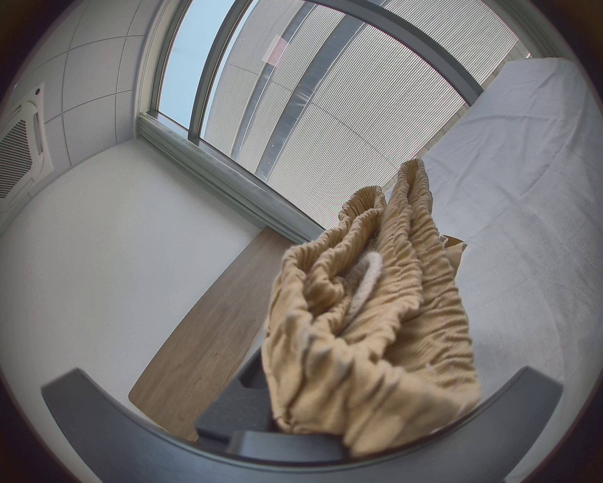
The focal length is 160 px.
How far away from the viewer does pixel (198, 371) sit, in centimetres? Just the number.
59.2
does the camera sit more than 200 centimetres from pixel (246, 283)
No.
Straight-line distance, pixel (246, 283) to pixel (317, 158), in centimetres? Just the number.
94.9
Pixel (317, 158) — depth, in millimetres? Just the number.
1022
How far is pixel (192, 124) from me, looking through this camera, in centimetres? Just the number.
112.5
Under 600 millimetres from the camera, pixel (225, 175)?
No.
